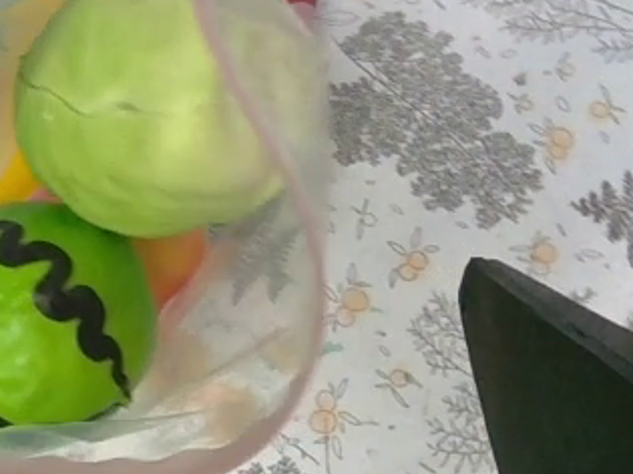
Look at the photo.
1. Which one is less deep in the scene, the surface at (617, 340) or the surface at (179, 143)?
Closer: the surface at (617, 340)
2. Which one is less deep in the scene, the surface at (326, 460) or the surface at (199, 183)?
Closer: the surface at (199, 183)
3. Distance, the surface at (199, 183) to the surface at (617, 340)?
Approximately 6.2 inches.
